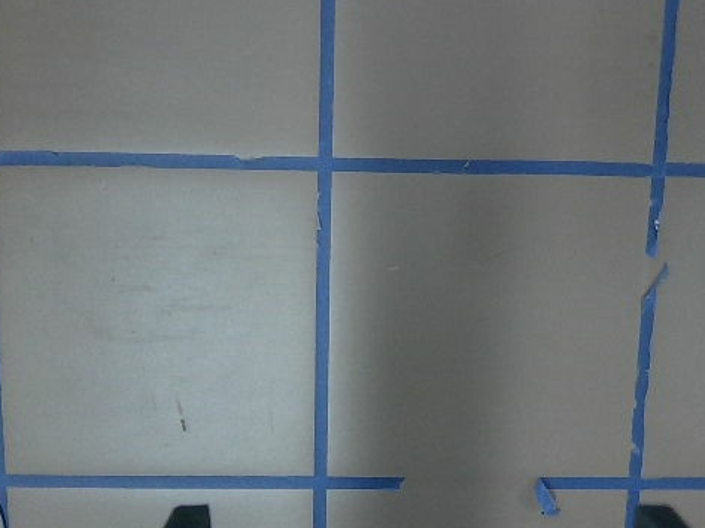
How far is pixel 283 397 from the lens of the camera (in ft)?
1.690

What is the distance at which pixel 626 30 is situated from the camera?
1.591 ft

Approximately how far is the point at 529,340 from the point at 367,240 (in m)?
0.142

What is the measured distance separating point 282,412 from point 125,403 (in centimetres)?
11.6

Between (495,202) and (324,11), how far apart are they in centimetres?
18.0

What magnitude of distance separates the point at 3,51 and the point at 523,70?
0.362 metres

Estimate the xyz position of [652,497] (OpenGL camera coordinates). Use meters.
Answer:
(0.232, -0.181, -0.528)

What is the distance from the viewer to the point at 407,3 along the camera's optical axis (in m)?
0.481

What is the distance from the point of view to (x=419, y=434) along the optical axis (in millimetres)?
520

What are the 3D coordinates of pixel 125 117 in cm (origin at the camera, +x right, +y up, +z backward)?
(-15.9, 10.3, -48.9)

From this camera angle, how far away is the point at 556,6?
1.583ft

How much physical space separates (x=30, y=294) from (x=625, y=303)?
1.428 ft

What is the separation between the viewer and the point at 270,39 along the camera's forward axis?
0.484 m

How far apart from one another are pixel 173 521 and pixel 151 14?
16.62 inches

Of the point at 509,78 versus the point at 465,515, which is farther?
the point at 465,515

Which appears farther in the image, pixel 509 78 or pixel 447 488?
pixel 447 488

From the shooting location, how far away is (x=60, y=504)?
0.524 meters

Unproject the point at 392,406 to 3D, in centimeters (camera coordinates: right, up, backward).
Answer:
(3.0, -10.7, -51.7)

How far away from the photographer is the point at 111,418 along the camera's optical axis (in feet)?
1.692

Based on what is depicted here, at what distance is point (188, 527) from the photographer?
13.4 centimetres
